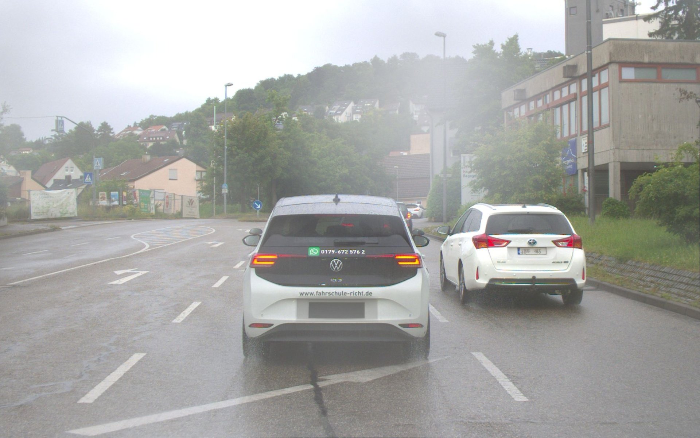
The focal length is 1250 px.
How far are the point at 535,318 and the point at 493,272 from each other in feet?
2.71

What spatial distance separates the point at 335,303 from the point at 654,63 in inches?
1649

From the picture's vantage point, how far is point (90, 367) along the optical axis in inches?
446

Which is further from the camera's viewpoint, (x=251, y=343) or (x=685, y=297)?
(x=685, y=297)

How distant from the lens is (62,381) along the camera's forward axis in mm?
10430

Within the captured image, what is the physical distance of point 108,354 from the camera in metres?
12.2

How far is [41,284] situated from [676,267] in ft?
35.0

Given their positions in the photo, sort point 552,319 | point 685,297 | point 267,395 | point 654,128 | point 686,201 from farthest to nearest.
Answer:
point 654,128, point 686,201, point 685,297, point 552,319, point 267,395

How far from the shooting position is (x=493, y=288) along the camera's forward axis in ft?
55.2

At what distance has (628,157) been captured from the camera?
164 ft

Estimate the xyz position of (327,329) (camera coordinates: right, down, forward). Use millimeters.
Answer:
(-175, 985, 10797)

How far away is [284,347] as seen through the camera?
10.9 meters

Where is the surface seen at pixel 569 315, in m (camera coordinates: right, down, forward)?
(2.96, 1.34, 16.68)

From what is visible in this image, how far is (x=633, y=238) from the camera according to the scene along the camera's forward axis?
84.1 ft

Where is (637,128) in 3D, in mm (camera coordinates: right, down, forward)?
(11604, -3410, 50005)

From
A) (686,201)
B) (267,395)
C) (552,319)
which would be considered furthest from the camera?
(686,201)

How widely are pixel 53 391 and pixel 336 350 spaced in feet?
7.91

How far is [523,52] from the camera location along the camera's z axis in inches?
2724

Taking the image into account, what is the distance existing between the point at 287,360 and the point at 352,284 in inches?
34.9

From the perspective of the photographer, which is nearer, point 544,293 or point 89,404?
point 89,404

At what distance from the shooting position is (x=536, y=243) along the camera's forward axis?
16.8 metres

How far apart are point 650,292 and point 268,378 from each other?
9913mm

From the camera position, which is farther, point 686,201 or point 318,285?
point 686,201
